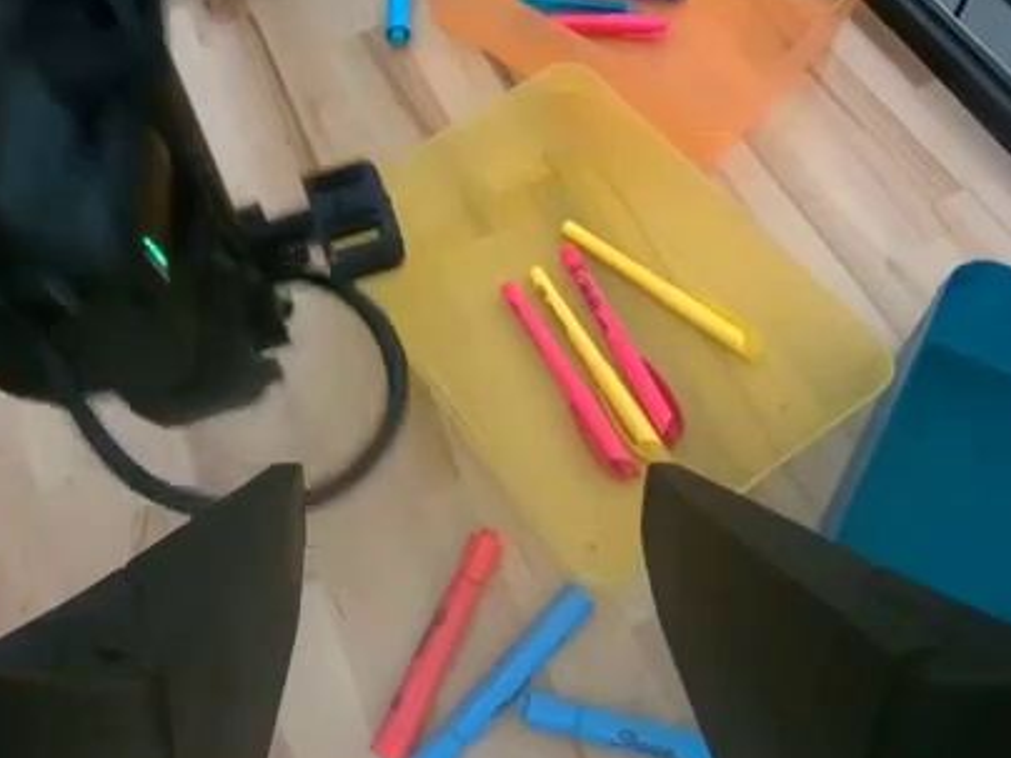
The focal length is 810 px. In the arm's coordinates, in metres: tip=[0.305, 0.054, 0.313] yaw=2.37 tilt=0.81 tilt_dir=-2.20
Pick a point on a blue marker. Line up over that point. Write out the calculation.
Blue marker: at (556, 621)
Going straight down, the gripper lands at: (522, 674)
Offset right in the picture ≈ 0.018 m
Offset up in the picture ≈ 0.025 m
Picture right, in the arm's axes = (cos(yaw), sin(yaw)) = (cos(2.37), sin(2.37)) = (-0.717, 0.697)
Picture up, in the arm's axes = (-sin(yaw), cos(yaw)) = (-0.697, -0.717)
Move = offset right × picture right + offset up × picture up = 0.018 × (-0.717, 0.697) + 0.025 × (-0.697, -0.717) = (-0.030, -0.005) m
Goal = tip + move = (0.305, 0.054) + (-0.030, -0.005) = (0.275, 0.049) m
Length of the move = √((-0.030)² + (-0.005)²) = 0.030 m
Lined up already (within 0.02 m)? 0.030 ≥ 0.02, so no
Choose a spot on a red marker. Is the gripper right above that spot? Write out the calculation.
Red marker: at (456, 606)
Going straight down, the gripper lands at: (522, 674)
Offset right in the picture ≈ -0.031 m
Offset up in the picture ≈ 0.032 m
Picture right, in the arm's axes = (cos(yaw), sin(yaw)) = (cos(2.37), sin(2.37)) = (-0.717, 0.697)
Picture up, in the arm's axes = (-sin(yaw), cos(yaw)) = (-0.697, -0.717)
Move = offset right × picture right + offset up × picture up = -0.031 × (-0.717, 0.697) + 0.032 × (-0.697, -0.717) = (0.000, -0.045) m
Goal = tip + move = (0.305, 0.054) + (0.000, -0.045) = (0.305, 0.009) m
Length of the move = √(0.000² + (-0.045)²) = 0.045 m
Lined up (within 0.02 m)? 0.045 ≥ 0.02, so no
